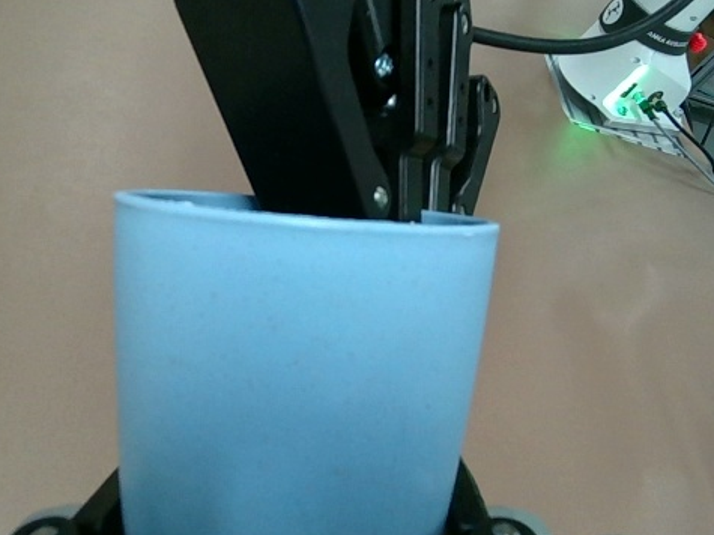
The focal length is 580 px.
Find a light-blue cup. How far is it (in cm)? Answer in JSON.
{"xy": [296, 349], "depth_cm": 9.5}
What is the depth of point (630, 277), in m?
0.694
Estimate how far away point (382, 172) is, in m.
0.145
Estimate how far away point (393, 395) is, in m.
0.101
